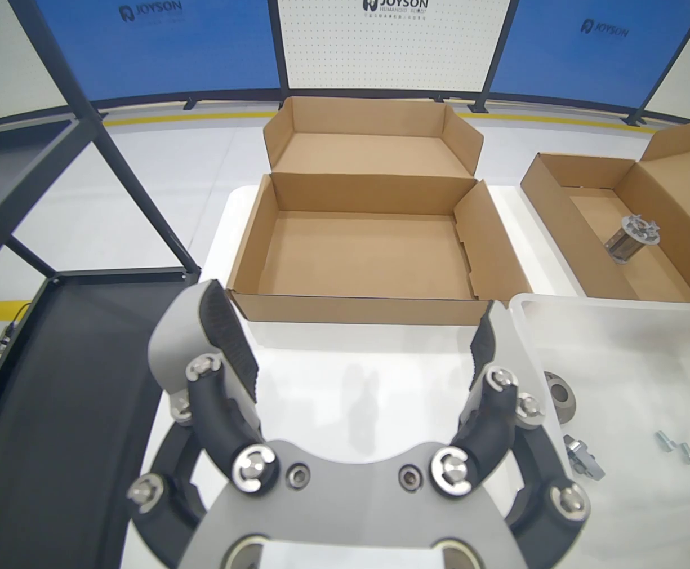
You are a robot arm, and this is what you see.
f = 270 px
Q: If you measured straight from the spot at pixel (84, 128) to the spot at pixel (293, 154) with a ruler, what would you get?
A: About 11.3 inches
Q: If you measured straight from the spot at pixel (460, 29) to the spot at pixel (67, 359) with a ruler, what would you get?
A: About 84.4 inches
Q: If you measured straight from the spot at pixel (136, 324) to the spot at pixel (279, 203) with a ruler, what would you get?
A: About 15.5 inches
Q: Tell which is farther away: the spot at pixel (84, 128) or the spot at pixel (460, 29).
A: The spot at pixel (460, 29)
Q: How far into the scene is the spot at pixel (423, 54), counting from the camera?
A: About 60.2 inches
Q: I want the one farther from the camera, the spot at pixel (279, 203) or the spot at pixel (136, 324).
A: The spot at pixel (136, 324)
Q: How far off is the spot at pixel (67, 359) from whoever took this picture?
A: About 18.5 inches
